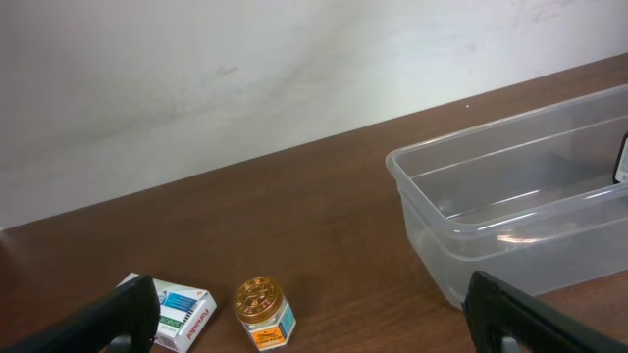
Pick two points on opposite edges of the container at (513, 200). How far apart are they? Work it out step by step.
Actual size ≈ 15.8 cm
Edges: (505, 118), (553, 288)
Size in pixels = √((553 − 505)² + (288 − 118)²) = 177 px
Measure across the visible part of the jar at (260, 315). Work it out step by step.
Actual size ≈ 3.8 cm
Edges: (244, 325), (286, 301)
Size in pixels = √((286 − 244)² + (325 − 301)²) = 48 px
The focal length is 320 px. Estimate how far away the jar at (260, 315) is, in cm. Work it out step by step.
Depth = focal length × actual size ÷ size in pixels = 320 × 3.8 ÷ 48 = 25.3 cm
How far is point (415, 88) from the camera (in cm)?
62.2
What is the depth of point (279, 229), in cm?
41.6
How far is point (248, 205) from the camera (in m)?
0.485
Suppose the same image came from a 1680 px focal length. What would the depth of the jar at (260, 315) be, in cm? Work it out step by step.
Depth = focal length × actual size ÷ size in pixels = 1680 × 3.8 ÷ 48 = 133.0 cm
